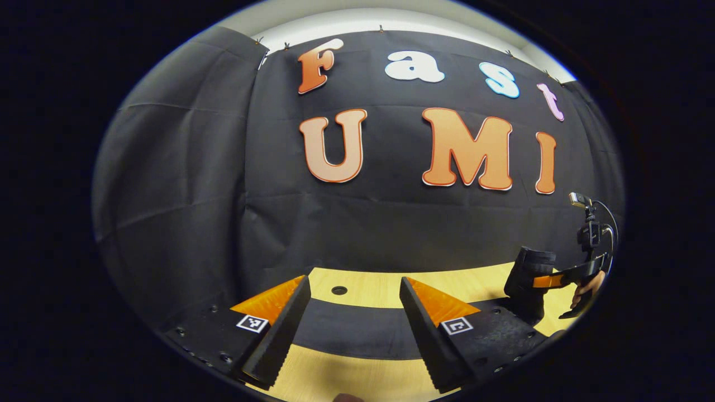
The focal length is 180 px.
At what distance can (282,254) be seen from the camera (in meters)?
0.819

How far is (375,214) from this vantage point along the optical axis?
70.1 centimetres

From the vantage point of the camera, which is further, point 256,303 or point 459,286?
point 459,286

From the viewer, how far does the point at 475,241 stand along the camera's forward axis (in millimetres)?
560

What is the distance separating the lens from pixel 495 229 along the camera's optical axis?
0.505m

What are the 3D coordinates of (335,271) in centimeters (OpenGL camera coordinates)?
(-8.9, -32.7, -72.3)

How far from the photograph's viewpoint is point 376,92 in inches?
22.56

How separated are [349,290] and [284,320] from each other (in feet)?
1.888

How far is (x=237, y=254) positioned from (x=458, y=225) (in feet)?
3.270

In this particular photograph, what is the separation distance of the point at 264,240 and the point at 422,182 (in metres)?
0.774

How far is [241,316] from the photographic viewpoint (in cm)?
6.7

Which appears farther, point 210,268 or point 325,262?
point 325,262

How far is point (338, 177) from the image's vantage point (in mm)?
702

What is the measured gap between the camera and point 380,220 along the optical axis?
0.702m

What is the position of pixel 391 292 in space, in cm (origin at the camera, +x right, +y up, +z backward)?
(13.0, -36.9, -57.5)

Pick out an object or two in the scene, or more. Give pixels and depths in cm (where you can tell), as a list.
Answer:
- black cloth wall (390, 223): 69.4 cm
- cuffs (528, 273)

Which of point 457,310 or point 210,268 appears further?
point 210,268

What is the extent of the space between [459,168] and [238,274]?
1.098 m
